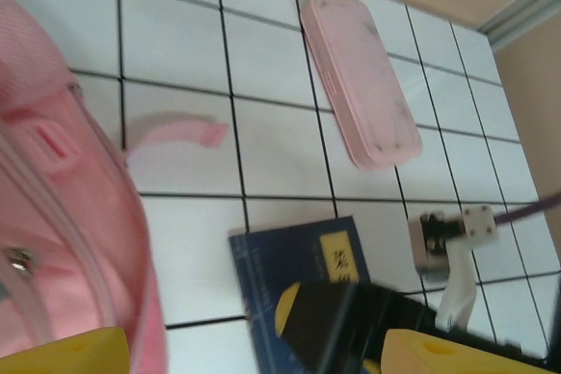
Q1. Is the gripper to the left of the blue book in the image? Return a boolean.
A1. true

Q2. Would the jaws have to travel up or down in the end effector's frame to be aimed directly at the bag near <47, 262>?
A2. down

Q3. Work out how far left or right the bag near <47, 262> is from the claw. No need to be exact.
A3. left 10 centimeters

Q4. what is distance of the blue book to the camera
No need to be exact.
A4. ~35 centimeters

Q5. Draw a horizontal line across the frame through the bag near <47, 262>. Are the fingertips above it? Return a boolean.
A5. false

